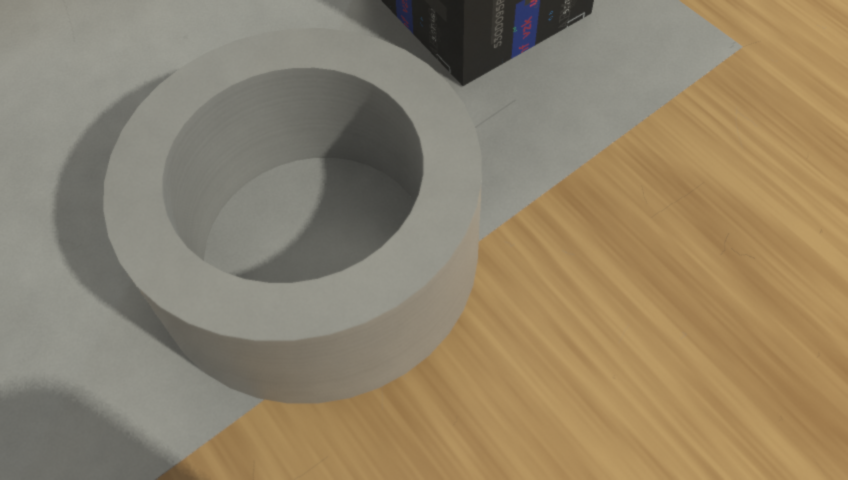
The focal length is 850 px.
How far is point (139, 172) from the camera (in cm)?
24.8
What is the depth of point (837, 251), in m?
0.28
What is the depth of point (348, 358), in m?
0.24
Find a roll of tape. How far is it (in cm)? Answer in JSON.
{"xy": [267, 128], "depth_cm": 28.8}
